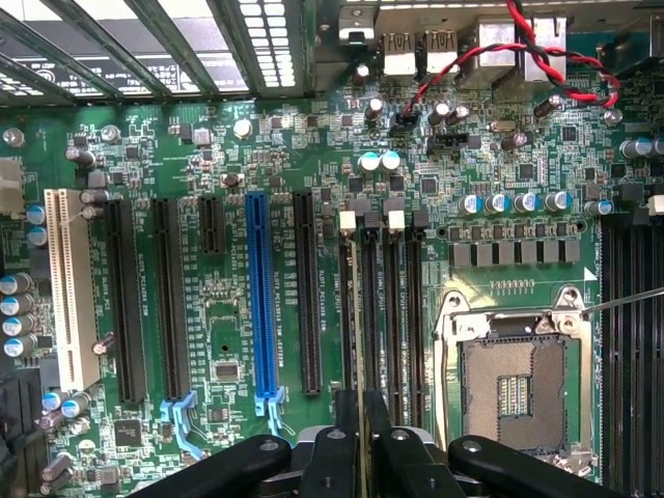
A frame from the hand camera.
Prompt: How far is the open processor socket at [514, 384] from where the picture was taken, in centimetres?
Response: approx. 19.3 centimetres

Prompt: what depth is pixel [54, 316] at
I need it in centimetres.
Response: approx. 17.0 centimetres

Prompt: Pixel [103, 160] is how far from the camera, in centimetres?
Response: approx. 18.1 centimetres

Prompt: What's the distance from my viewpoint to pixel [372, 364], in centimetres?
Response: approx. 19.0 centimetres

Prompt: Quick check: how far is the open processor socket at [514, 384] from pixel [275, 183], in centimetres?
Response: approx. 14.7 centimetres

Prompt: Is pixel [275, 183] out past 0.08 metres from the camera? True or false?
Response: true

